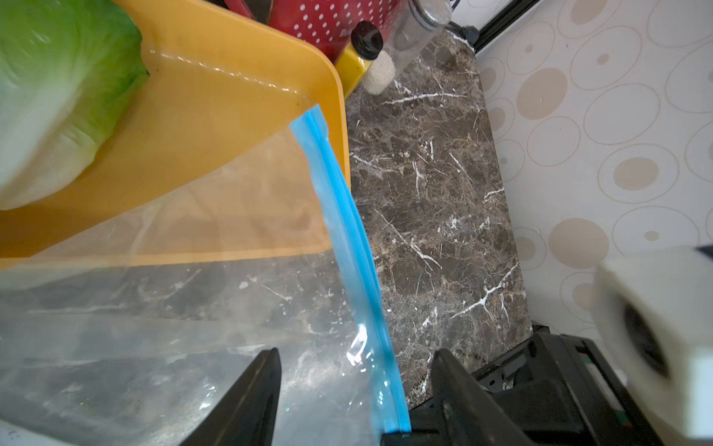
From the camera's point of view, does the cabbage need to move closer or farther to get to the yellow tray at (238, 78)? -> farther
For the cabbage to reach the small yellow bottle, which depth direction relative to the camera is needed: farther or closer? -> farther
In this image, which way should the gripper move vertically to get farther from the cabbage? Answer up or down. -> down
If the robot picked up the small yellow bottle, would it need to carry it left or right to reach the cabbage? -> left
